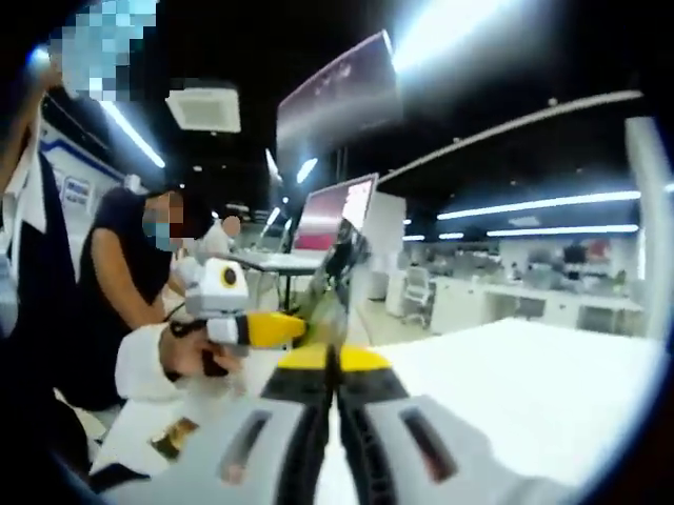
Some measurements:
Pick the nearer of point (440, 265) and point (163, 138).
point (163, 138)

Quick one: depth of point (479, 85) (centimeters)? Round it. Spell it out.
one hundred forty centimetres

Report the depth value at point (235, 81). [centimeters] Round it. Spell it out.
one hundred sixty-three centimetres

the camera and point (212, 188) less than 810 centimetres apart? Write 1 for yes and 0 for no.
1

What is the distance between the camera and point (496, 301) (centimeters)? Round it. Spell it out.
two hundred three centimetres

